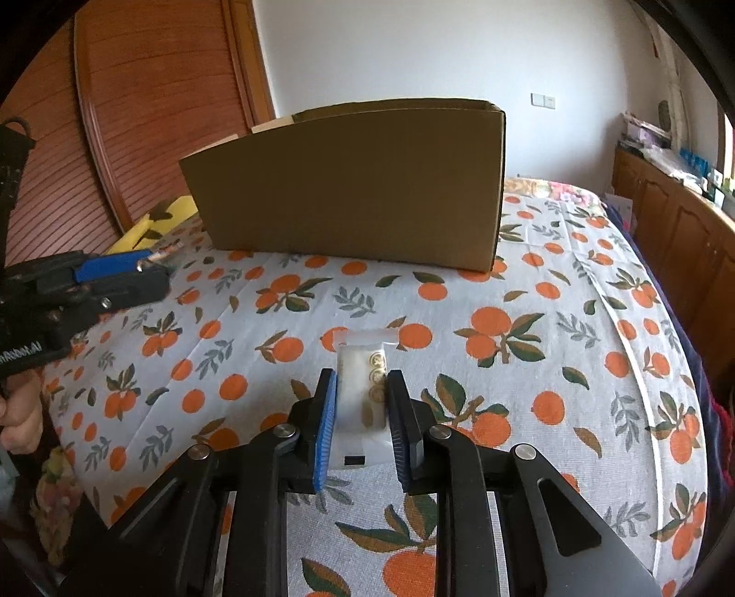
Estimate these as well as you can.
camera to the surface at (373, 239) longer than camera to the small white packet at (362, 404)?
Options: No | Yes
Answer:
Yes
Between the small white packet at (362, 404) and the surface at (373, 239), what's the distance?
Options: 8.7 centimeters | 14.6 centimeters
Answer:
14.6 centimeters
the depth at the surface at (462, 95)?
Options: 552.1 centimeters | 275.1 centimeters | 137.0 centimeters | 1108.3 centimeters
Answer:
137.0 centimeters
